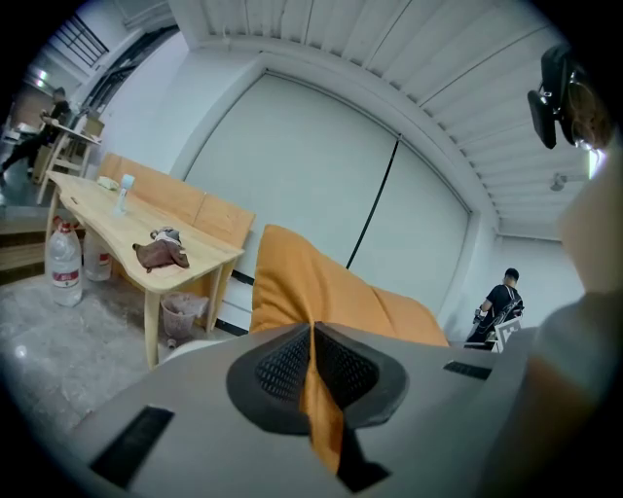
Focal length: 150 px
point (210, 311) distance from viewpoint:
35.4 inches
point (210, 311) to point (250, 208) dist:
34.3 inches
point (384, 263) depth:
56.6 inches
